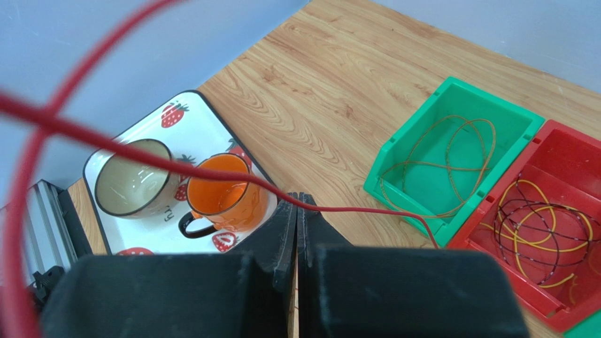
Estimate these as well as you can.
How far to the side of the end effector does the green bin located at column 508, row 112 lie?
Right 0.251m.
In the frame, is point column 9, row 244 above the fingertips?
No.
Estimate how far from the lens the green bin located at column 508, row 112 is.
Around 0.356m.
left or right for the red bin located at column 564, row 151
Right.
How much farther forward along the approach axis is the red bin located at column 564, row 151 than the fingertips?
Around 0.149m.
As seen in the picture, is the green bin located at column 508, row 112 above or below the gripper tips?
Above.
